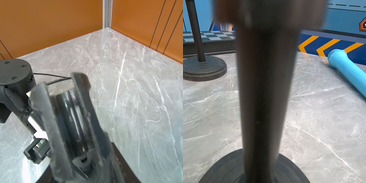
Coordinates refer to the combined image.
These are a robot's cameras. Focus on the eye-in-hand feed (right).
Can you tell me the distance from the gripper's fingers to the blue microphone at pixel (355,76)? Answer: about 32.8 cm
